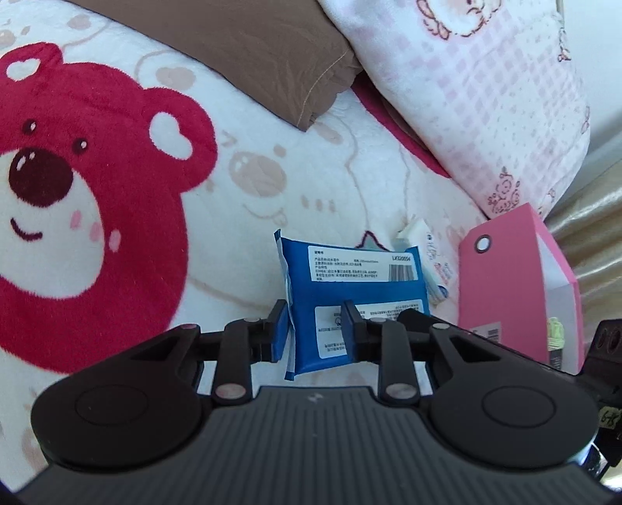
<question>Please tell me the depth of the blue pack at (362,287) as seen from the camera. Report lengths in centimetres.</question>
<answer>16.8</answer>
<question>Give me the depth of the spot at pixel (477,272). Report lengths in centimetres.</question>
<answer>30.3</answer>
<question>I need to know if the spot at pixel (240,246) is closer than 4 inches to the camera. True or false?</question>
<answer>False</answer>
